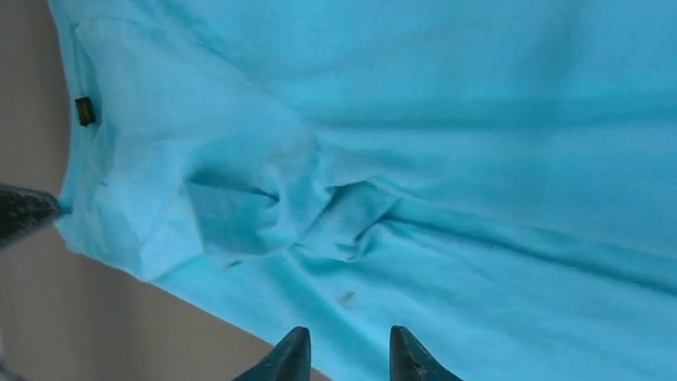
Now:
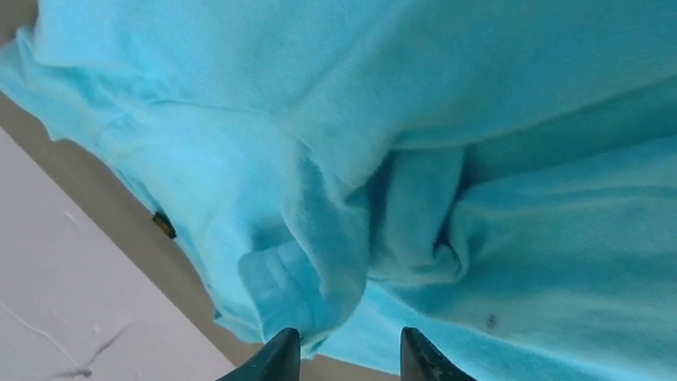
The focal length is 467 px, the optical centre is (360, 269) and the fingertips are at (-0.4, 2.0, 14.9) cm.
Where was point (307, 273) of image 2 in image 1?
[249, 216]
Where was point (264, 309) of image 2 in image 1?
[204, 224]
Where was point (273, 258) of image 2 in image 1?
[224, 195]
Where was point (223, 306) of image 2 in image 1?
[97, 207]
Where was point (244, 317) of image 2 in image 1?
[107, 222]
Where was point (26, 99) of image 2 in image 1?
out of view
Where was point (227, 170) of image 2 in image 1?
[223, 119]
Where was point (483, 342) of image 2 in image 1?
[327, 310]
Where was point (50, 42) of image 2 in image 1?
out of view
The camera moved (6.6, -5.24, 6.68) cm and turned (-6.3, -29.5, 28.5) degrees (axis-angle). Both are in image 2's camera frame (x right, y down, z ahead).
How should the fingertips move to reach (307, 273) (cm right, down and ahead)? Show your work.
Match in image 1: (249, 216)
Lens distortion: small
With the camera's turn undone = (249, 216) rotated by (6.3, 29.5, -28.5) degrees = (460, 165)
Disparity in x = 460 - 307 = 153 px
Pixels from centre = 460 - 360 = 100 px
Depth = (focal length * move right - pixels from centre * move ahead) / disparity = (467 * 6.6 - 100 * 6.68) / 153 = (3082.2 - 668) / 153 = 2414.2 / 153 = 15.8 cm
Right of the camera = (x - centre x) * depth / focal length = (307 - 360) * 15.8 / 467 = -1.8 cm
Down from the camera = (y - centre y) * depth / focal length = (273 - 269) * 15.8 / 467 = 0.1 cm
From the fingertips = (right, down, depth) - fingertips = (-1.8, 0.1, 15.8) - (-0.4, 2.0, 14.9) = (-1.4, -1.9, 0.9) cm
Between the fingers? no
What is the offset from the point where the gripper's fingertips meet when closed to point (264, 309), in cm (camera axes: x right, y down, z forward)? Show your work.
Match in image 1: (204, 224)
Lens distortion: small
With the camera's turn undone = (204, 224) rotated by (6.3, 29.5, -28.5) degrees = (426, 195)
Disparity in x = 426 - 264 = 162 px
Pixels from centre = 426 - 360 = 66 px
Depth = (focal length * move right - pixels from centre * move ahead) / disparity = (467 * 6.6 - 66 * 6.68) / 162 = (3082.2 - 440.88) / 162 = 2641.32 / 162 = 16.3 cm
Right of the camera = (x - centre x) * depth / focal length = (264 - 360) * 16.3 / 467 = -3.4 cm
Down from the camera = (y - centre y) * depth / focal length = (309 - 269) * 16.3 / 467 = 1.4 cm
From the fingertips = (right, down, depth) - fingertips = (-3.4, 1.4, 16.3) - (-0.4, 2.0, 14.9) = (-3.0, -0.6, 1.4) cm
Between the fingers? maybe
